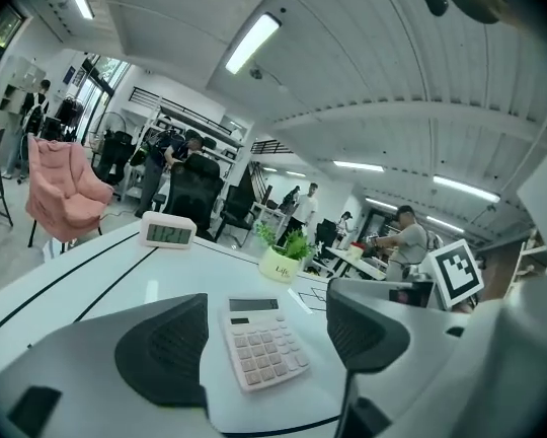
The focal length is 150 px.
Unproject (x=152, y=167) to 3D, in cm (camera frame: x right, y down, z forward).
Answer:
(-169.7, -73.2, 175.9)

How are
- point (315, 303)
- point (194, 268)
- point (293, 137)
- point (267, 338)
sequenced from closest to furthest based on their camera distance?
1. point (267, 338)
2. point (194, 268)
3. point (315, 303)
4. point (293, 137)

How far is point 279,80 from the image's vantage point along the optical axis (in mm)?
1977

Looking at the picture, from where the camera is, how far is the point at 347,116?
6.884 ft

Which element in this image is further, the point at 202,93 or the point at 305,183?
the point at 305,183

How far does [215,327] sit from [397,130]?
124.94 inches

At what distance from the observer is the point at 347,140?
2.971 metres

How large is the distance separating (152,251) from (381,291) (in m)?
0.432

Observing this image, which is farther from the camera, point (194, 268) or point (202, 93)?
point (202, 93)

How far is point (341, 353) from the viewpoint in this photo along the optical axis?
0.066m

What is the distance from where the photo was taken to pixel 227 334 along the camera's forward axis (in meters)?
0.183

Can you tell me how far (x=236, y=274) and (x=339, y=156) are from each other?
4360mm

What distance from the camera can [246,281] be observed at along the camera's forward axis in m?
0.375

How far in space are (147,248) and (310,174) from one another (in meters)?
5.435

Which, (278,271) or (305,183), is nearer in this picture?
(278,271)

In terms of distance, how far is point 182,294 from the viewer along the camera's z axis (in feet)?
0.776

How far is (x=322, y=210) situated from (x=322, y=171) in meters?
1.296

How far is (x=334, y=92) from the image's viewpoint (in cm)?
186.0

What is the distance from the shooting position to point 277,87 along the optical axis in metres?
2.220

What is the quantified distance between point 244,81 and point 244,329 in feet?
11.271

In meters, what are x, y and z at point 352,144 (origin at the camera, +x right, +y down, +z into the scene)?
(1.758, -1.674, 3.039)

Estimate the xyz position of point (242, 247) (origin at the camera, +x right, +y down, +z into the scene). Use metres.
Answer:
(-0.539, 0.504, 2.601)

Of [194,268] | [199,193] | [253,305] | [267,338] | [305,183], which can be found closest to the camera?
[267,338]
